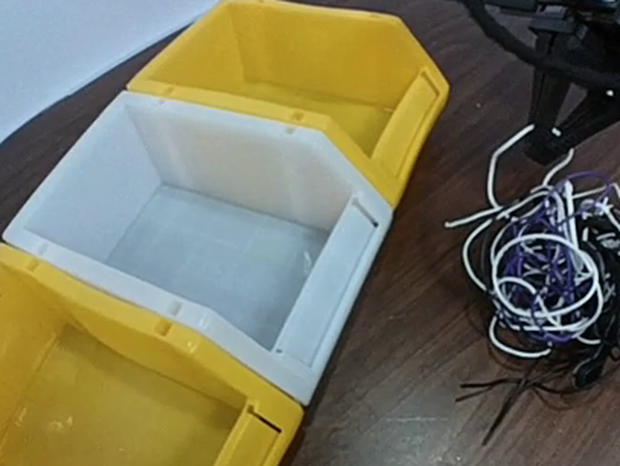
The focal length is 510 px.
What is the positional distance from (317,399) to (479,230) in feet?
0.471

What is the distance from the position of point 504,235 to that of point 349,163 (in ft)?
0.307

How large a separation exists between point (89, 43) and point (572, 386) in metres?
0.511

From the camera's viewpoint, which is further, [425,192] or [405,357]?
[425,192]

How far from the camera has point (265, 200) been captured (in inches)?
12.53

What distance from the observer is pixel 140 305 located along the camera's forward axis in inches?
8.44

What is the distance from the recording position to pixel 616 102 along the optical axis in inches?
10.20

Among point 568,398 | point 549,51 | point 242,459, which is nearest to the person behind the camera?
point 242,459

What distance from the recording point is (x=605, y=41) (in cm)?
23.9

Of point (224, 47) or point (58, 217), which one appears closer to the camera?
point (58, 217)

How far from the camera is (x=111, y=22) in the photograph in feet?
1.547

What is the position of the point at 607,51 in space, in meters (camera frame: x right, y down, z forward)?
(0.162, -0.105, 0.240)

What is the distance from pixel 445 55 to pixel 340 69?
0.367 feet

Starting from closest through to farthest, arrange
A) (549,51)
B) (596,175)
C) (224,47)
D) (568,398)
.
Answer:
(568,398) < (549,51) < (596,175) < (224,47)

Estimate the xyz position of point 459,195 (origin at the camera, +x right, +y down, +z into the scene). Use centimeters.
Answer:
(9.7, -2.5, 32.6)

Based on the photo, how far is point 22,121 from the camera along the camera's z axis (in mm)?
449

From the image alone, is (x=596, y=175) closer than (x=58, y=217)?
No

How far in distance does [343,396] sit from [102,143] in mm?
203

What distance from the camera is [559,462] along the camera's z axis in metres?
0.220

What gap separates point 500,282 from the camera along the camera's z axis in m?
0.249

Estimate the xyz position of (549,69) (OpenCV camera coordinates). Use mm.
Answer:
(133, -95, 258)

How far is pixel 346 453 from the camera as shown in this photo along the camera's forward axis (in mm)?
241
